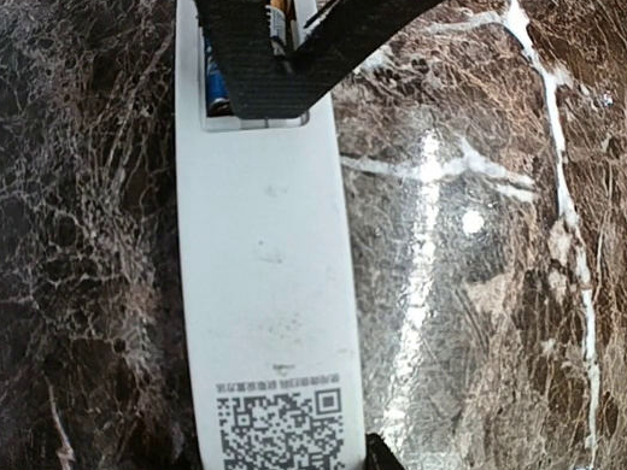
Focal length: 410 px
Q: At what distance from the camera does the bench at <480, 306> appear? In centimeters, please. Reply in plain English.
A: Along the camera's viewing axis, the bench at <480, 306> is 11.2 cm out.
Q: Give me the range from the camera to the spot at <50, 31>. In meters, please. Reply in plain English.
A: The camera sees the spot at <50, 31> at a depth of 0.101 m.
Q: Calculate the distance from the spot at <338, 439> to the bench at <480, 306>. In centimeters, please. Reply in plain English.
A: The 3D distance between the spot at <338, 439> and the bench at <480, 306> comes to 5.9 cm.
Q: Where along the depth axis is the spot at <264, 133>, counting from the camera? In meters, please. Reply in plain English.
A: In camera coordinates, the spot at <264, 133> has a depth of 0.086 m.
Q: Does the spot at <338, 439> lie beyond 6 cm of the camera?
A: Yes
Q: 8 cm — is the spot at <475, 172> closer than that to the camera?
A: No
